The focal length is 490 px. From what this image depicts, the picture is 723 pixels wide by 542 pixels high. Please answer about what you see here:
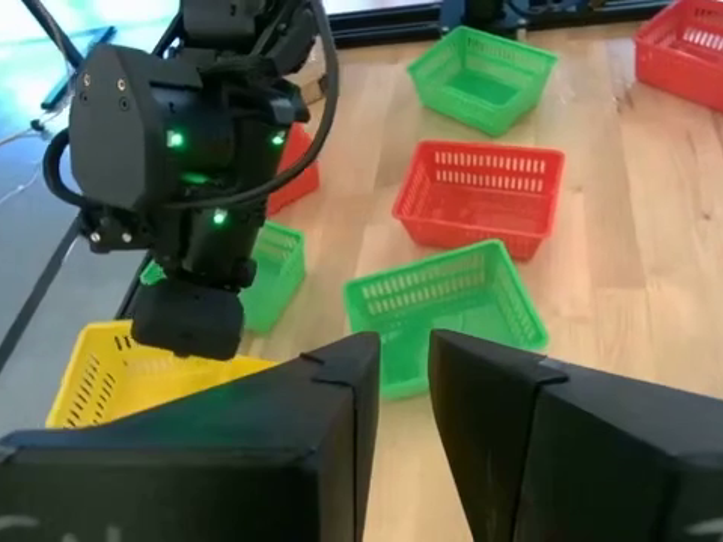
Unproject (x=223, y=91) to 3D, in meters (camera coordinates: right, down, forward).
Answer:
(-0.073, -0.096, 0.258)

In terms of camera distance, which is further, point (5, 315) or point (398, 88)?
point (5, 315)

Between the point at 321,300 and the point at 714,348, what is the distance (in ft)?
1.188

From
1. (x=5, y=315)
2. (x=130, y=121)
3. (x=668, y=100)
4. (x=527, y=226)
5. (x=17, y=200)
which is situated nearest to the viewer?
(x=130, y=121)

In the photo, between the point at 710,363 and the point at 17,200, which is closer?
the point at 710,363

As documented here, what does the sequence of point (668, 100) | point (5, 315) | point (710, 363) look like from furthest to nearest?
point (5, 315) → point (668, 100) → point (710, 363)

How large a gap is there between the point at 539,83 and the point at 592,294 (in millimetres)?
307

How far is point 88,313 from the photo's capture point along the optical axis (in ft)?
5.561

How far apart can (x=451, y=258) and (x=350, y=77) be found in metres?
0.452

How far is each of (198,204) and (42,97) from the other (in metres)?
3.101

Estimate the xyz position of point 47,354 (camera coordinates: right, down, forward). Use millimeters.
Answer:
(-1065, 283, 1625)

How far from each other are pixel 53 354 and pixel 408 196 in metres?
1.583

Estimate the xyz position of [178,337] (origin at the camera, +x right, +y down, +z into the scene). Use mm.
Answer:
(-107, 39, 282)

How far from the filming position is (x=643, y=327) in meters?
0.436

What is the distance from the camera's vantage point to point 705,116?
575mm

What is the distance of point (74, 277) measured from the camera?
6.001 feet

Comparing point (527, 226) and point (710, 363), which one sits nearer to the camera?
point (710, 363)

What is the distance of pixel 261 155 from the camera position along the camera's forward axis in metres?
0.287

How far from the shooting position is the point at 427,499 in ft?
1.264

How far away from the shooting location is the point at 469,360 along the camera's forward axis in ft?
0.275

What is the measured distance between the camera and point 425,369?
0.447 m

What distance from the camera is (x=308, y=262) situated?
1.829 feet

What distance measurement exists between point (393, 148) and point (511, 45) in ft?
0.670
